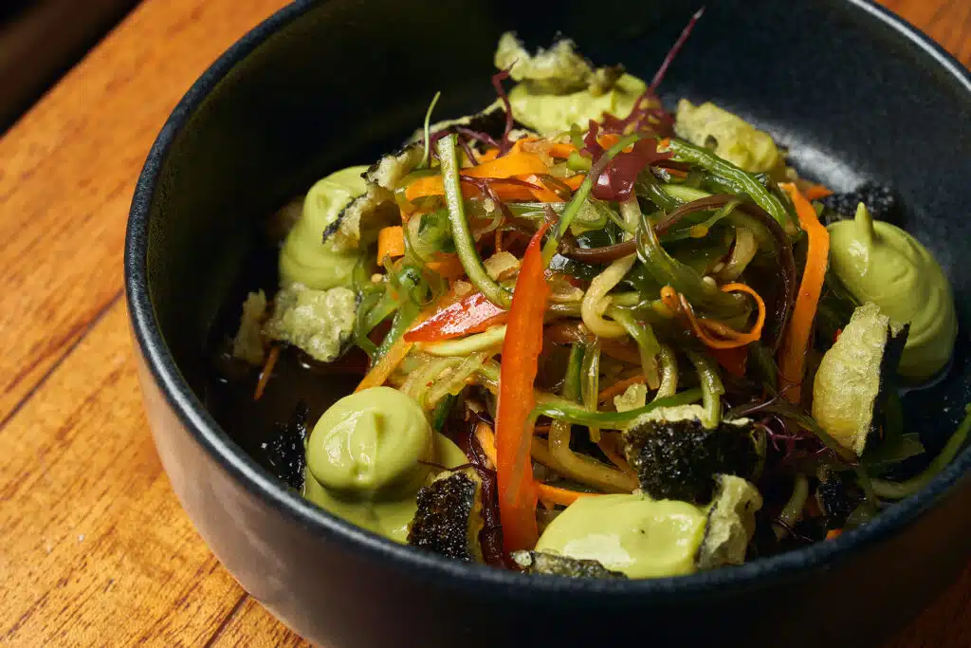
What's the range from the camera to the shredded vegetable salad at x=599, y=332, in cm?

Somewhere near 26.0 centimetres.

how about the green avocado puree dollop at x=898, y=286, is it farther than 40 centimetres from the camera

no

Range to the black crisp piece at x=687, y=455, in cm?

It's about 23.8 centimetres away.

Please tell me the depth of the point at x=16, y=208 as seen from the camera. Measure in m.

Roughly 0.352 metres.

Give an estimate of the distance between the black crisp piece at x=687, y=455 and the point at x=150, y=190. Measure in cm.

The distance is about 11.5 centimetres.

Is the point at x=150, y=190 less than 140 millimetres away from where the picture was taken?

no

